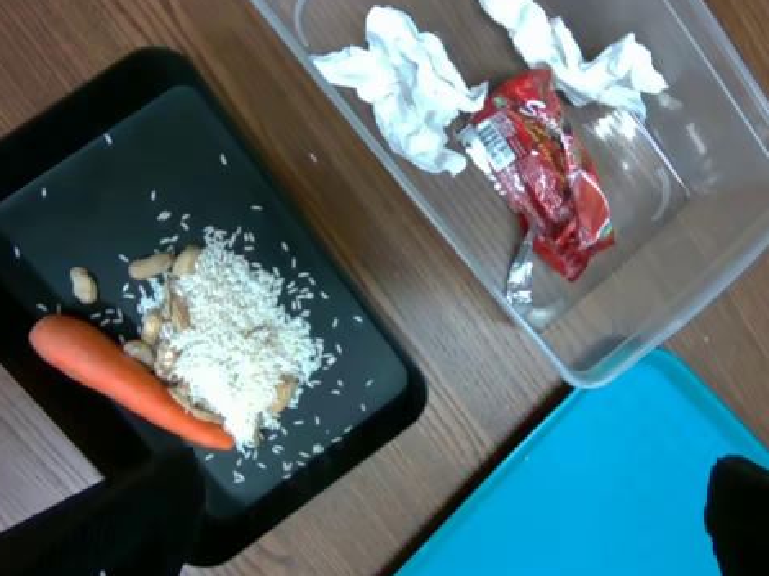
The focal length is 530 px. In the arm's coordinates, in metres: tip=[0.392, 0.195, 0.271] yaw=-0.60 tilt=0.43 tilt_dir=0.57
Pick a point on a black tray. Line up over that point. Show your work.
Black tray: pixel (64, 207)
Spot straight below the gripper: (385, 309)
Error right in the picture ≈ -0.199 m
Error up in the picture ≈ 0.065 m
Picture right, in the arm's axes = (cos(yaw), sin(yaw)) = (cos(-0.60), sin(-0.60)) = (0.825, -0.565)
Picture up, in the arm's axes = (-sin(yaw), cos(yaw)) = (0.565, 0.825)
Move = error right * picture right + error up * picture up = -0.199 * (0.825, -0.565) + 0.065 * (0.565, 0.825) = (-0.127, 0.166) m
New position = tip + move = (0.392, 0.195) + (-0.127, 0.166) = (0.265, 0.361) m
Length of the move = sqrt((-0.127)^2 + 0.166^2) = 0.209 m
Lined up before the move (within 0.02 m)? 0.209 >= 0.02, so no
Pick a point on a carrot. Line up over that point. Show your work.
Carrot: pixel (120, 377)
Spot straight below the gripper: (385, 309)
Error right in the picture ≈ -0.161 m
Error up in the picture ≈ -0.037 m
Picture right, in the arm's axes = (cos(yaw), sin(yaw)) = (cos(-0.60), sin(-0.60)) = (0.825, -0.565)
Picture up, in the arm's axes = (-sin(yaw), cos(yaw)) = (0.565, 0.825)
Move = error right * picture right + error up * picture up = -0.161 * (0.825, -0.565) + (-0.037) * (0.565, 0.825) = (-0.154, 0.060) m
New position = tip + move = (0.392, 0.195) + (-0.154, 0.060) = (0.238, 0.255) m
Length of the move = sqrt((-0.154)^2 + 0.060^2) = 0.165 m
Lined up before the move (within 0.02 m)? 0.165 >= 0.02, so no
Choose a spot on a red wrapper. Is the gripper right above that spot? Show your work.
Red wrapper: pixel (552, 189)
Spot straight below the gripper: (385, 309)
Error right in the picture ≈ 0.106 m
Error up in the picture ≈ 0.082 m
Picture right, in the arm's axes = (cos(yaw), sin(yaw)) = (cos(-0.60), sin(-0.60)) = (0.825, -0.565)
Picture up, in the arm's axes = (-sin(yaw), cos(yaw)) = (0.565, 0.825)
Move = error right * picture right + error up * picture up = 0.106 * (0.825, -0.565) + 0.082 * (0.565, 0.825) = (0.134, 0.008) m
New position = tip + move = (0.392, 0.195) + (0.134, 0.008) = (0.526, 0.203) m
Length of the move = sqrt(0.134^2 + 0.008^2) = 0.134 m
Lined up (within 0.02 m)? 0.134 >= 0.02, so no
